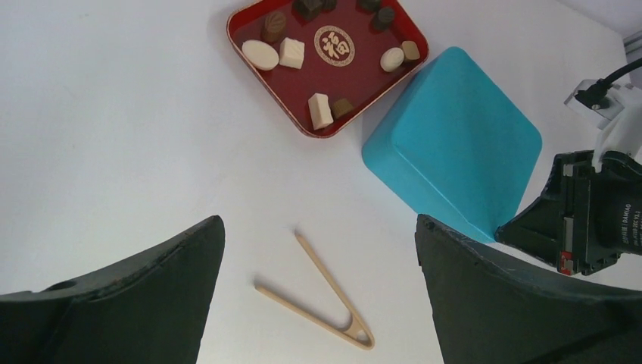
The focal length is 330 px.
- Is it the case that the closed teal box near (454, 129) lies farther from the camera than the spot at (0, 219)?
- Yes.
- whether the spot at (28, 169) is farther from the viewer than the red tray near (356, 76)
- No.
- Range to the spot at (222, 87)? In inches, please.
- 13.4 inches.
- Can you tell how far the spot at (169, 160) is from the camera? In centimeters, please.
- 30.7 centimeters.
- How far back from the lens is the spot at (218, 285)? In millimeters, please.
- 301 millimeters.
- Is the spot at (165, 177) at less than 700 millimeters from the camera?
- Yes.
